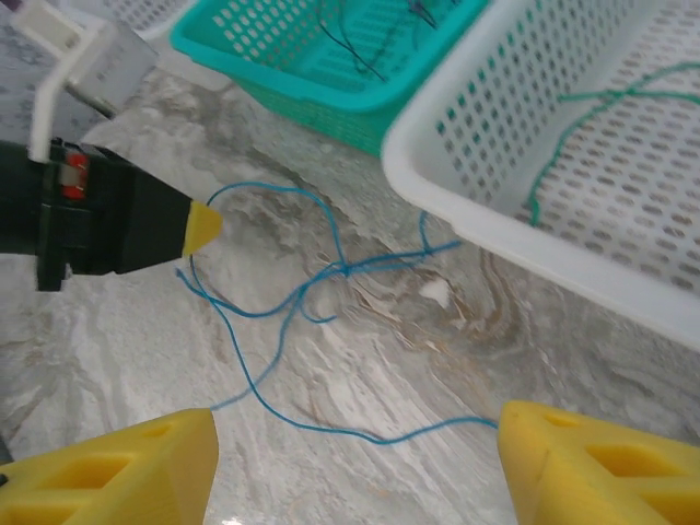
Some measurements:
[request] Could you tell me how far apart the spot at (388,488) and the marbled grey desk at (438,361) really are? Give it in centimeters. If something is missing from the image, reply "N/A".
[reply] Approx. 7.8 cm
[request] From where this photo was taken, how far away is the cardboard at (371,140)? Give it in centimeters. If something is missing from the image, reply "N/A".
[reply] N/A
